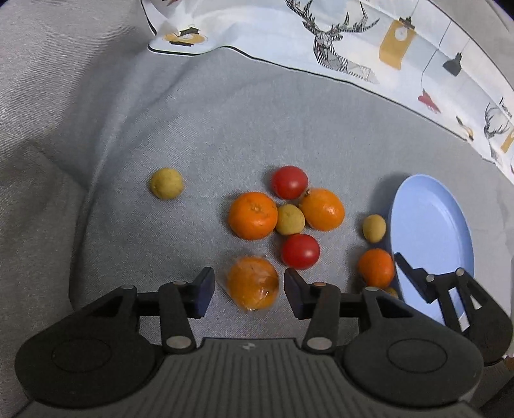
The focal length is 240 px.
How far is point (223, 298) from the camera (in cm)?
18.4
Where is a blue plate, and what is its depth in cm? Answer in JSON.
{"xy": [429, 230], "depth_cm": 25.1}
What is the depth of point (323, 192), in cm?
19.9
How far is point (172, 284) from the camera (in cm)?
9.7
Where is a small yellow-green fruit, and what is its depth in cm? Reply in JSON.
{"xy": [166, 185], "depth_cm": 17.9}
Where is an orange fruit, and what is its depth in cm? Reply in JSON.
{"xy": [252, 213], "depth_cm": 18.0}
